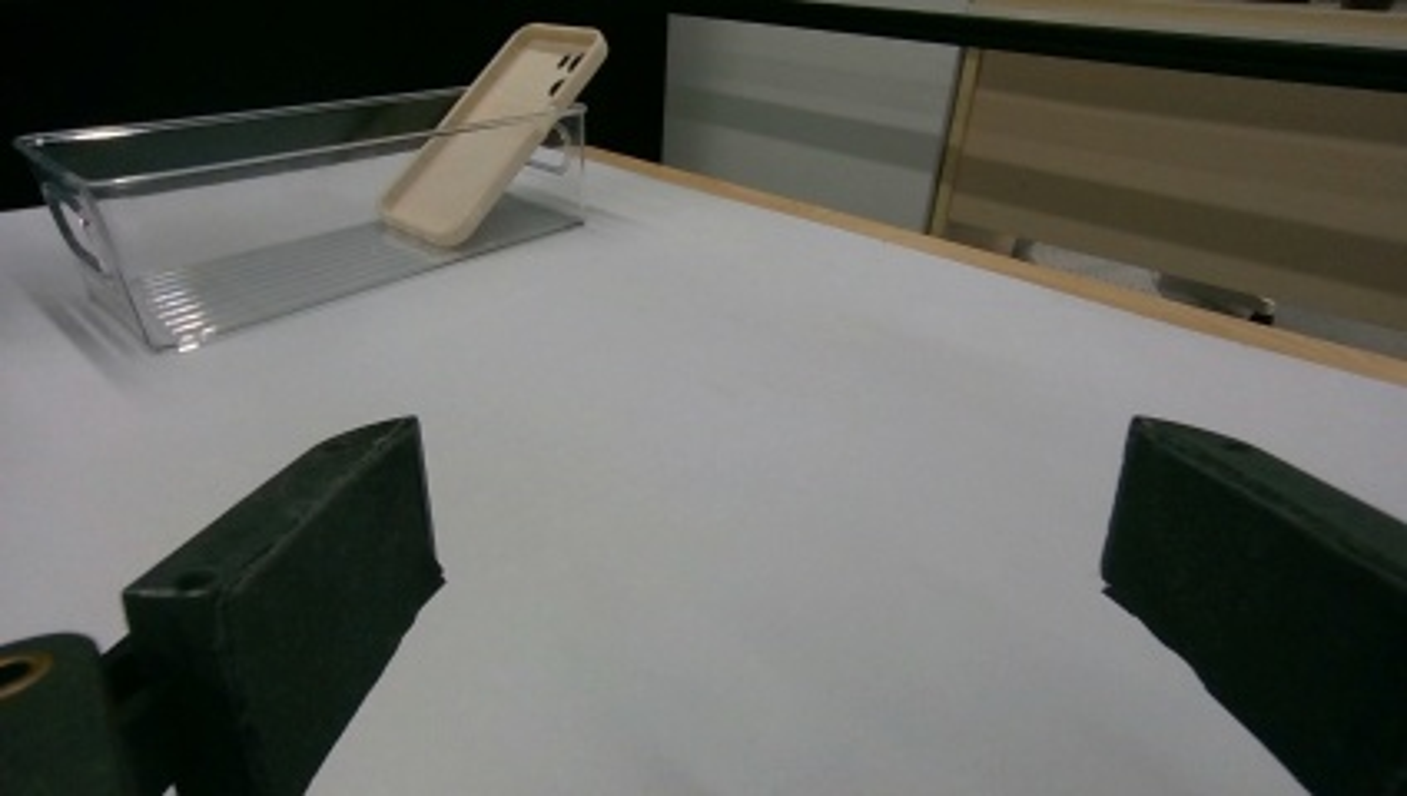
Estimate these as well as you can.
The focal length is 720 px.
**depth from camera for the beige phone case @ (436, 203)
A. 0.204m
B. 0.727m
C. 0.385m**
C

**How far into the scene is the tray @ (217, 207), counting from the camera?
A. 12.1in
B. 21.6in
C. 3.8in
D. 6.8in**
A

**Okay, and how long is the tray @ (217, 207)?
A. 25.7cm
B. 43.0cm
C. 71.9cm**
A

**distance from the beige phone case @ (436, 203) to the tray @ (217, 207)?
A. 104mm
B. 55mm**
A

